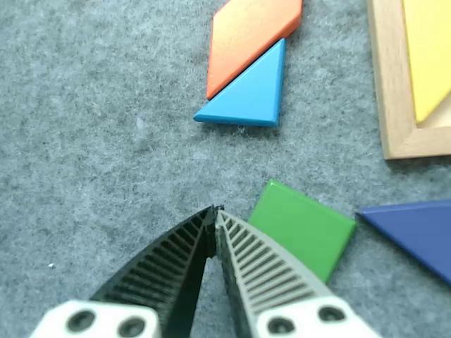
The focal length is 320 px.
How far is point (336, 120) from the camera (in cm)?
12.7
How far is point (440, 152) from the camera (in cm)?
11.2
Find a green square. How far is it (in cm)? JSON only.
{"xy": [303, 228], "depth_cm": 11.9}
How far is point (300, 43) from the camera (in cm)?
13.1
